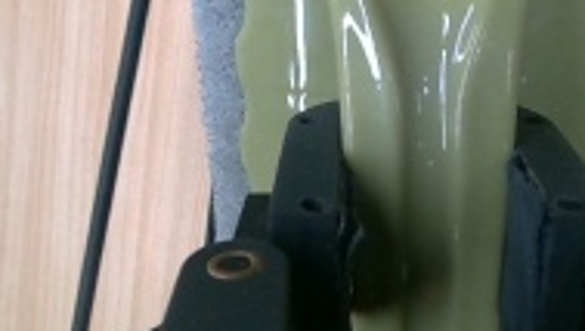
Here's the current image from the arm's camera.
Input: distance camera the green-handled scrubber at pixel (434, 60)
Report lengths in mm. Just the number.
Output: 82
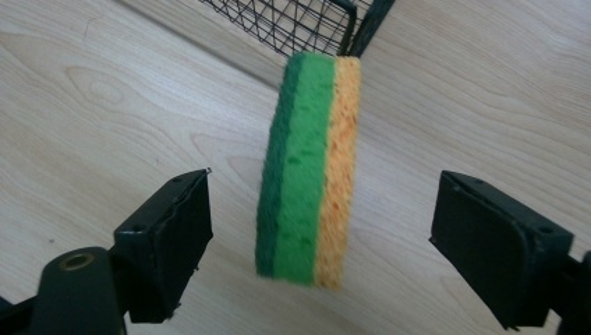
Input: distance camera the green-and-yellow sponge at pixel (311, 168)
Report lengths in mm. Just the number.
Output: 86
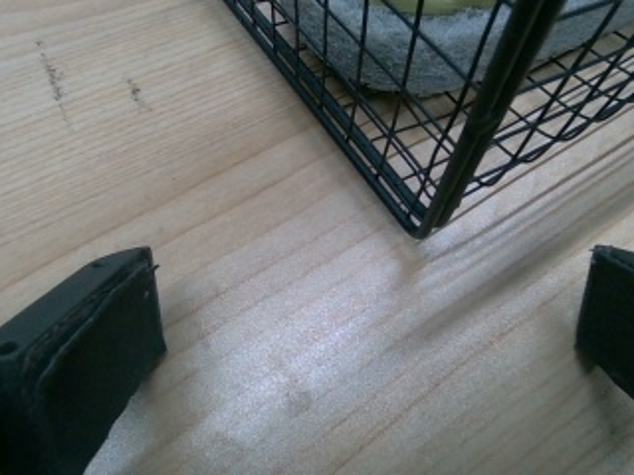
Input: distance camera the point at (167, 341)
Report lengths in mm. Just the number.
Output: 99
